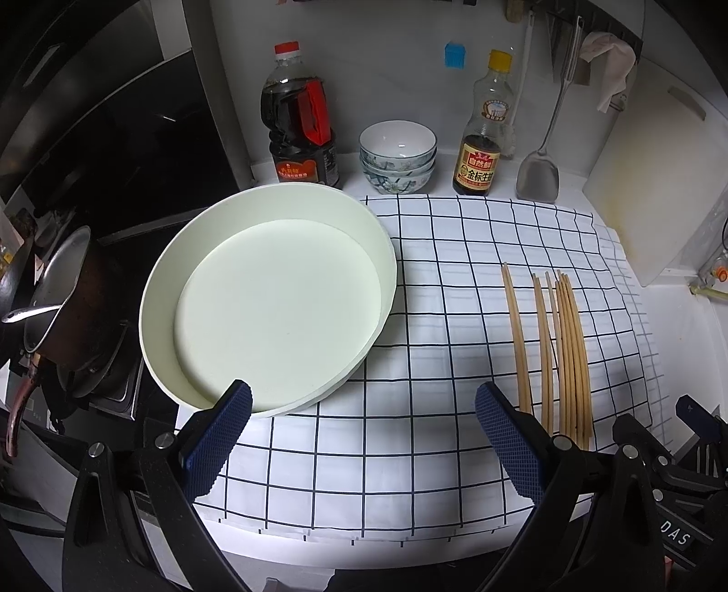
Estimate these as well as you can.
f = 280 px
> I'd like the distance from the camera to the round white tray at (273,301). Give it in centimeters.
30.9 centimeters
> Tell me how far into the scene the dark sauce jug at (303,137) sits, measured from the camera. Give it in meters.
0.332 meters
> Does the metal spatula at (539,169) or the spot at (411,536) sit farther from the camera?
the metal spatula at (539,169)
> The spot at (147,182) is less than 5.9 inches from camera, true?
no
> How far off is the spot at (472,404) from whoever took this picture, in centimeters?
26.6 centimeters
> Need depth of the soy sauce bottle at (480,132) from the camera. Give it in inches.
13.3 inches
